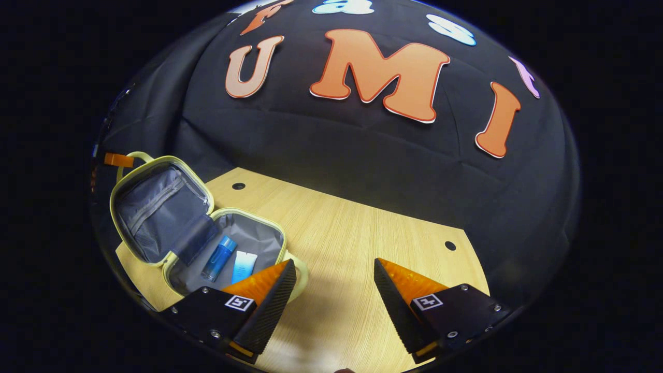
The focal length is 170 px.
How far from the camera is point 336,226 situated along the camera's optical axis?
49.6 cm

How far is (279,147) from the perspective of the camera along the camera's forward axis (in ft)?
1.795

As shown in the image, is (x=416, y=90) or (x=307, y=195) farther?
(x=307, y=195)

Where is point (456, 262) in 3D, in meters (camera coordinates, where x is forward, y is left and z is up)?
(0.424, -0.426, -0.227)

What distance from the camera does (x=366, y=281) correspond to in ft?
1.139

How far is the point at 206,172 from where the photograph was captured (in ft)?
1.820

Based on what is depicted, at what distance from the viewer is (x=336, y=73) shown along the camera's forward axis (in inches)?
12.96

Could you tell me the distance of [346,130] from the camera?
1.455ft

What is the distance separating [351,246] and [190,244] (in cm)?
39.1

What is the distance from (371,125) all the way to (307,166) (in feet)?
0.874

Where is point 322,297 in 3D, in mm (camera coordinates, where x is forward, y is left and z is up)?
(298, 15, -217)

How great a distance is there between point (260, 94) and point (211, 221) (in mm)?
460

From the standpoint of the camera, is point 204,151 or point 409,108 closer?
point 409,108

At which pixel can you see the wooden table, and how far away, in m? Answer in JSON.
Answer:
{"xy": [352, 233], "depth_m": 0.480}

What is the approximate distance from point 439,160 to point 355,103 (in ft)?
0.984

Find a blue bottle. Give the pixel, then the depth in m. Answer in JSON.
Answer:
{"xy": [218, 258], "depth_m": 0.280}

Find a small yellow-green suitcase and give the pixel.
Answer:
[171,179]

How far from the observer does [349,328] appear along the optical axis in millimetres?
239

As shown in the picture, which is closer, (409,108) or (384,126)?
(409,108)

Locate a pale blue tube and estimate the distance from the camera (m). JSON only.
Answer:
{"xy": [244, 267], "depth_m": 0.291}

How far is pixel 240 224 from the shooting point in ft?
1.217
